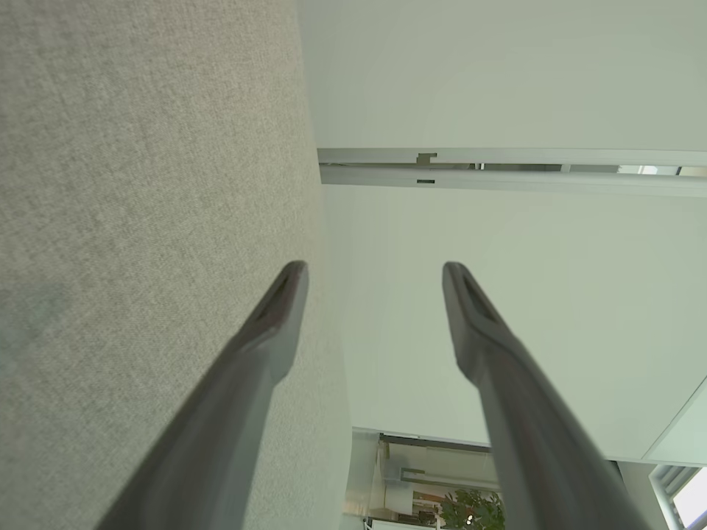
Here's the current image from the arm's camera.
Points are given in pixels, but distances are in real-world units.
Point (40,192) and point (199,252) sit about 0.082 m from each other.
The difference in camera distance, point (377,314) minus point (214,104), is 0.757 m.
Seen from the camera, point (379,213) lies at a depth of 0.766 m.
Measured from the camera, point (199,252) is 0.191 m away.
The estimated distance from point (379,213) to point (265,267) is 0.531 m.
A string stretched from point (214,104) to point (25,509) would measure 0.190 m.
